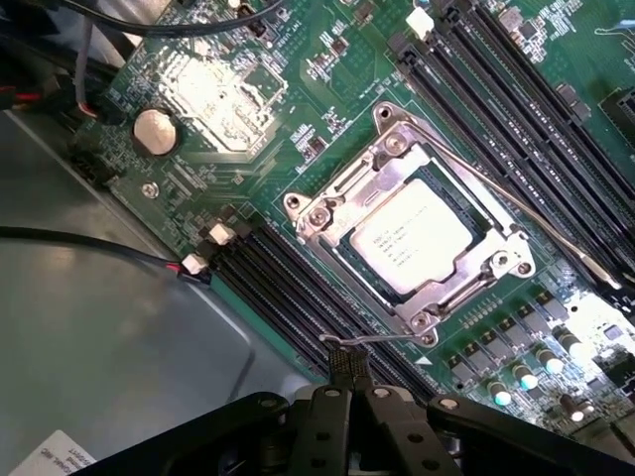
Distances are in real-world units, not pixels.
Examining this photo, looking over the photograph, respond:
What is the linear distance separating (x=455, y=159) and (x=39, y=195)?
0.539ft

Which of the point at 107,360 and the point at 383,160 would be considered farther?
the point at 383,160

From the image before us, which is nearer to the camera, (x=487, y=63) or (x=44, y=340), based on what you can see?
(x=44, y=340)

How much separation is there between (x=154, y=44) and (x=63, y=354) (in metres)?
0.128

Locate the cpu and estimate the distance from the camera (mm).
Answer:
[417,239], 167 mm

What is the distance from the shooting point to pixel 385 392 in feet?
0.360

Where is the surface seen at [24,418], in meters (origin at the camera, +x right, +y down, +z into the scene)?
(-0.075, 0.045, 0.099)

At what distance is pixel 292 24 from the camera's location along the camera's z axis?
157 millimetres

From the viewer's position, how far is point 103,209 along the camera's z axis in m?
0.179

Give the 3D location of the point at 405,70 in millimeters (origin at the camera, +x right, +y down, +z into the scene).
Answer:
(35, -68, 155)

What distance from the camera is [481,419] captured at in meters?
0.091

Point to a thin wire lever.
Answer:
[383, 339]

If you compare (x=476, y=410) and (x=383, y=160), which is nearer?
(x=476, y=410)

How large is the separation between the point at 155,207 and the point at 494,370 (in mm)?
183

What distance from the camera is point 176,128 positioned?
170mm

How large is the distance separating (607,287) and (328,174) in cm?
13.1

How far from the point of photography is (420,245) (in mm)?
168

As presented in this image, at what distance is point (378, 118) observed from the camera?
0.162 m

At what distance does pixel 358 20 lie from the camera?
0.153 m
